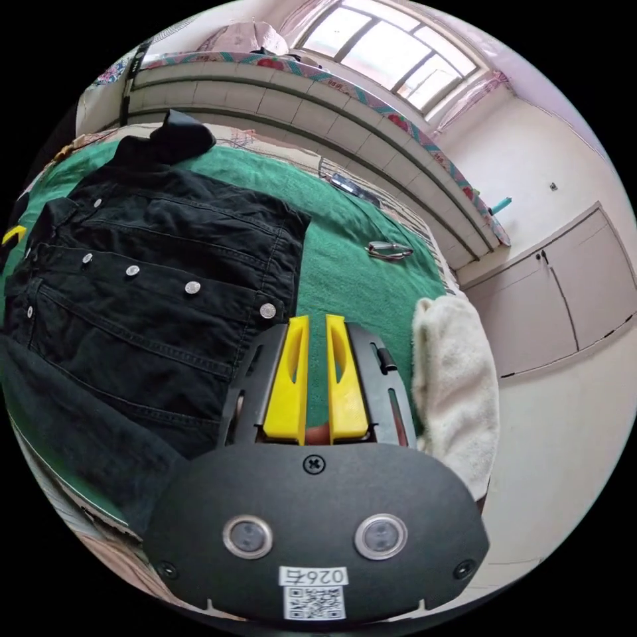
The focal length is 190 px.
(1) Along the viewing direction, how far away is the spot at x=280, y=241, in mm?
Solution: 247 mm.
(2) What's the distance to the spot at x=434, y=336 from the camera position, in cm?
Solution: 27.4 cm.
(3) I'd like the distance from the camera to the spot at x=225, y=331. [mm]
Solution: 181 mm.
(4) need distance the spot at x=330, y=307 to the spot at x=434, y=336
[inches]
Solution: 7.1 in.
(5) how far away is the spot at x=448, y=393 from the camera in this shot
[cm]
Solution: 26.4 cm.
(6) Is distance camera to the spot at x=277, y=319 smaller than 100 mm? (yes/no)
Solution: No.
